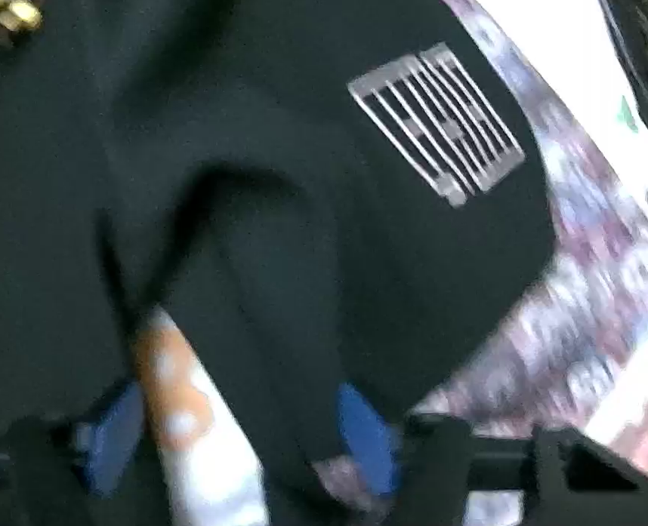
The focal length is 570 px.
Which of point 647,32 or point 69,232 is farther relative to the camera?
point 647,32

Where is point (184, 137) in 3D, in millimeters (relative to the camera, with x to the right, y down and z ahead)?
(-54, -49, 207)

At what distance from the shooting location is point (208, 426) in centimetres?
20.0

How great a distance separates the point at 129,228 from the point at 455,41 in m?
0.20

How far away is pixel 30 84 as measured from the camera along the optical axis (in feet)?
0.68

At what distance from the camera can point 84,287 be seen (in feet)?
0.64

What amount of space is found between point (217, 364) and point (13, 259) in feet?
0.29

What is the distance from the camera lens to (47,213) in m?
0.20

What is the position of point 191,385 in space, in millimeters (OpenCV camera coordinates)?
(-50, 47, 202)

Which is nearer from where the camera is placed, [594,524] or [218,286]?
[594,524]

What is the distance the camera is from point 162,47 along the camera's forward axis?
0.22 metres

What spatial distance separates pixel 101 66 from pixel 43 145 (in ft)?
0.14

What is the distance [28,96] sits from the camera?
207mm

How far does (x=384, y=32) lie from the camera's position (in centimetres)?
27.1

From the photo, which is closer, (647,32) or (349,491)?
(349,491)

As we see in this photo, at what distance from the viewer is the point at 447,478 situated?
8.0cm

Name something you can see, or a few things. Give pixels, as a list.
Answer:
- white logo (439,124)

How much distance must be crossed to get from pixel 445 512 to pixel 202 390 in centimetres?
14.8
